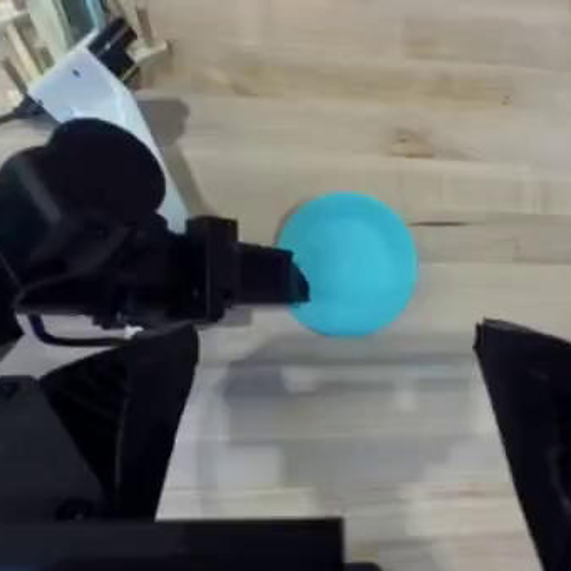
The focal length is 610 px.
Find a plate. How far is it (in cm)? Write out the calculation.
Location: (355, 265)
Edge pixels: (334, 191), (366, 334)
Span in the image = √((366 - 334)² + (334 - 191)²) = 147 px
Physical span ≈ 12.1 cm
Depth = focal length · physical span / span in the image = 610 · 12.1 / 147 = 50.2 cm
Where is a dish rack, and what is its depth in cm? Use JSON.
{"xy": [41, 30], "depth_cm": 47.7}
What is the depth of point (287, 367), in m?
0.490
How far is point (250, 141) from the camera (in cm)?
50.7
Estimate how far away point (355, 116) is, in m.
0.525
